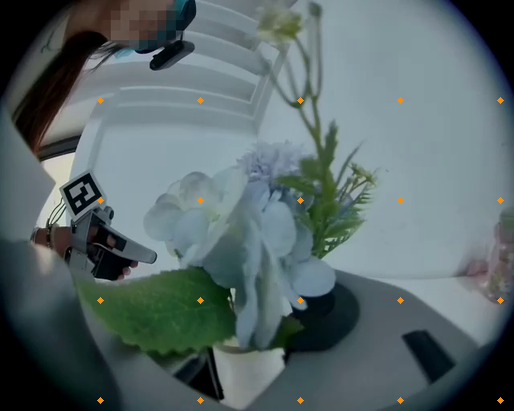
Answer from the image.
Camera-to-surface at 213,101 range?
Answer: 66 centimeters
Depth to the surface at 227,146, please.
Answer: 66 centimeters
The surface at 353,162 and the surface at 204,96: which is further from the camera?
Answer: the surface at 204,96
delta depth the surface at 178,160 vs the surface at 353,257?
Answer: 16 centimeters
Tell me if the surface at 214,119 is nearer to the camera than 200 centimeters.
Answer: yes
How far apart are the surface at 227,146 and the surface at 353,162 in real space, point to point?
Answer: 62 centimeters
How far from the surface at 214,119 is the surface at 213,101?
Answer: 18 centimeters
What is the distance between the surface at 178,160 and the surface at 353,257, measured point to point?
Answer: 84 centimeters
